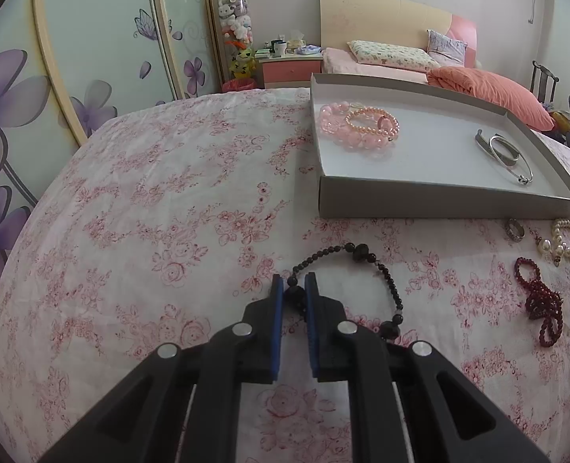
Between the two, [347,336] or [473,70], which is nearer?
[347,336]

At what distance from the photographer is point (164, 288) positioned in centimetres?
13.3

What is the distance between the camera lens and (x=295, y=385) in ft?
0.32

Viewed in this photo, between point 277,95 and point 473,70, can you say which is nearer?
point 277,95

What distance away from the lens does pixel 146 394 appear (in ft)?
0.16

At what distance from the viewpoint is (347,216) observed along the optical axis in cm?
15.3

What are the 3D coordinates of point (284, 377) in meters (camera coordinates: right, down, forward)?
(-0.001, 0.070, 0.101)

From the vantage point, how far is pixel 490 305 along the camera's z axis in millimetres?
107

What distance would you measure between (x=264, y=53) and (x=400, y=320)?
74.56 inches

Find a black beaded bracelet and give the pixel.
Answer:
(360, 252)

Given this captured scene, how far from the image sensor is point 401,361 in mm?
62

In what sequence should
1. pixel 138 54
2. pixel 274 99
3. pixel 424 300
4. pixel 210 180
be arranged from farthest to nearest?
1. pixel 138 54
2. pixel 274 99
3. pixel 210 180
4. pixel 424 300

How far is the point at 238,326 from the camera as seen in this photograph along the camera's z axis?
0.08 m

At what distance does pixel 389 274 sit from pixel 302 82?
1.85 meters

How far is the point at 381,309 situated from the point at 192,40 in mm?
1850

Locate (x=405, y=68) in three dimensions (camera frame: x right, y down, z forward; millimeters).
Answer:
(826, -1123, 1249)

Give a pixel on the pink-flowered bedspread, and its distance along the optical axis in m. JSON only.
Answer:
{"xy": [168, 219], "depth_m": 0.167}

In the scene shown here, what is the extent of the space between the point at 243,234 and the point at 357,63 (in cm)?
166.2

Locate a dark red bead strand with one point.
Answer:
(542,302)

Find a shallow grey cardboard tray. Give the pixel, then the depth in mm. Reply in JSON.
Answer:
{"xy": [434, 202], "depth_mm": 135}

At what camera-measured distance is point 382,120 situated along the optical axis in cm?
21.1
